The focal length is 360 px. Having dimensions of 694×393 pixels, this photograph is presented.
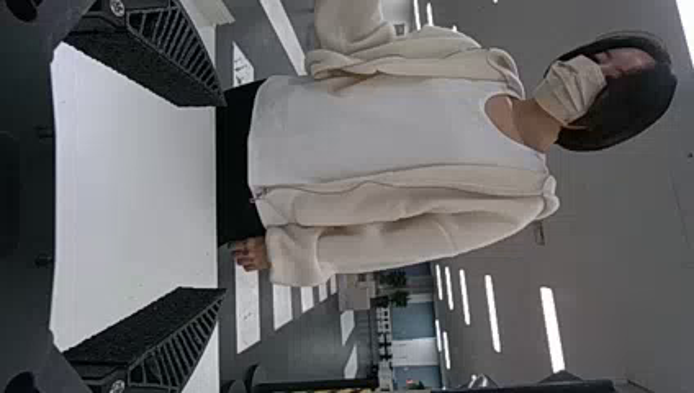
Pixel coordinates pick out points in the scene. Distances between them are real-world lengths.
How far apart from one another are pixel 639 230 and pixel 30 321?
300.5cm

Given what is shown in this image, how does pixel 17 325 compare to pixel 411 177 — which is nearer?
pixel 17 325

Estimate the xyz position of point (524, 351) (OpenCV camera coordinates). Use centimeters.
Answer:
(227.1, 206.6, 466.1)

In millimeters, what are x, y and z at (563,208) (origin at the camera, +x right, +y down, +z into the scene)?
(1974, 129, 3303)

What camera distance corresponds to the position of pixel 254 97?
0.785 metres

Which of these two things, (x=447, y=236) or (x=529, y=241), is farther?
(x=529, y=241)

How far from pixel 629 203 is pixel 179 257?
9.393 ft

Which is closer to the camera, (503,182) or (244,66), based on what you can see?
(503,182)

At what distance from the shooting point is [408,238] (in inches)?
26.85

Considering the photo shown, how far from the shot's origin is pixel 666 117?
203.3 cm

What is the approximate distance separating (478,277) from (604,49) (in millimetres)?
6674

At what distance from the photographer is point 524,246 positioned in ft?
14.373

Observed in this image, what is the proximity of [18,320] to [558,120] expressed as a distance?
0.843 metres

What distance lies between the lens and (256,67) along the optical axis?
10.398ft

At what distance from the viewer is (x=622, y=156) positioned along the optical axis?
7.990ft

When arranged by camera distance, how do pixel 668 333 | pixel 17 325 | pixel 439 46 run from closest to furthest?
pixel 17 325 < pixel 439 46 < pixel 668 333

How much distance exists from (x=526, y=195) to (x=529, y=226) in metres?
3.900

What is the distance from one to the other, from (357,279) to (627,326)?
6127 mm

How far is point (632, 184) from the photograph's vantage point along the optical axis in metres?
2.360

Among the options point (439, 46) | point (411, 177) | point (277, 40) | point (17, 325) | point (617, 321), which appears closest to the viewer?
point (17, 325)

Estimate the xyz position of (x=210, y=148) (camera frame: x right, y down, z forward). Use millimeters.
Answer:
(-263, -87, 656)

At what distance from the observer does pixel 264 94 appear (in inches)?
29.58

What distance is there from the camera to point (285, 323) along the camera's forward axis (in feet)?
10.903
